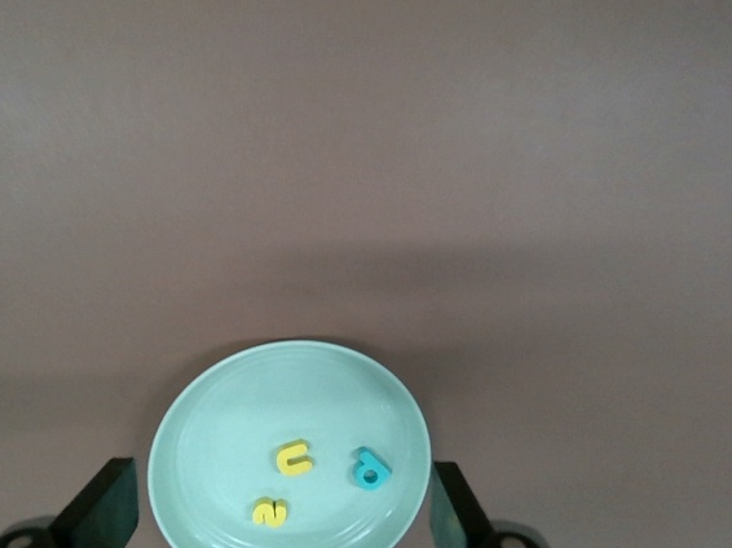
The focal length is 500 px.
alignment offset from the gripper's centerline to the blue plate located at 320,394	Right: 1.2 cm / down: 3.9 cm
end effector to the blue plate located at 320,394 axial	19.6 cm
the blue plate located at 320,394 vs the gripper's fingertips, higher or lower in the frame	Higher
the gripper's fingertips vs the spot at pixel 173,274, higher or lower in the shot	Lower
